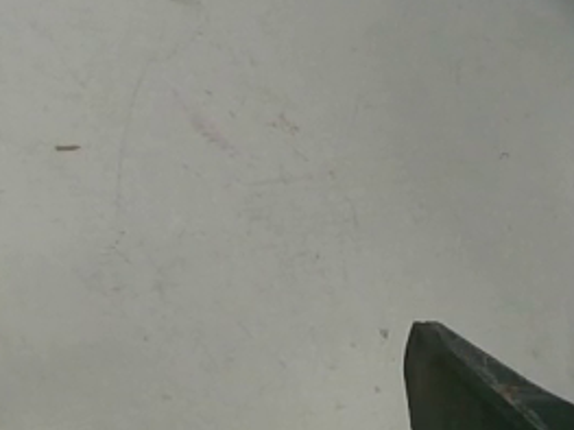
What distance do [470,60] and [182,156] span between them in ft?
0.740

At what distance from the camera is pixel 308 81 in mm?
502

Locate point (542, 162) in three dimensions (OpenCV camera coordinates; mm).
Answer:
(159, -32, 553)

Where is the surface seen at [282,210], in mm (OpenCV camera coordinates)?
(-3, -2, 453)

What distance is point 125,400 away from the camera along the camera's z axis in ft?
1.215

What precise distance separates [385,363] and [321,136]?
0.436 feet

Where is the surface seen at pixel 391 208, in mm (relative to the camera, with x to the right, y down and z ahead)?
(57, -3, 485)

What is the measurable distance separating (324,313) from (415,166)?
119 millimetres

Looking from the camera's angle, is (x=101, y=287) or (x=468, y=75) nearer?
(x=101, y=287)

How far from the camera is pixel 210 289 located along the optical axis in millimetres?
413

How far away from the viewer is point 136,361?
15.00 inches

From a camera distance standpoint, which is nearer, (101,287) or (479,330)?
(101,287)

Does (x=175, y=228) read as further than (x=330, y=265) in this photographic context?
No

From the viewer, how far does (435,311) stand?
18.26 inches

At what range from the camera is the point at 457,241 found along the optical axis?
49.4 cm

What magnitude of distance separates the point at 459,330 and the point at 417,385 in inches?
13.05

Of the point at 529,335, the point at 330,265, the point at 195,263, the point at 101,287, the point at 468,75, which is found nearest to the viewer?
the point at 101,287

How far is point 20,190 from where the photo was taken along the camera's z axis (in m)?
0.396

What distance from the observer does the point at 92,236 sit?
1.313 ft

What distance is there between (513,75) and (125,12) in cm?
26.3

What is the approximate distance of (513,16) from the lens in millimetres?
611

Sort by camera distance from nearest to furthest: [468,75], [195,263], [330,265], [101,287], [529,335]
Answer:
[101,287] < [195,263] < [330,265] < [529,335] < [468,75]

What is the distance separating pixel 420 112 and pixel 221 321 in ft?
0.654
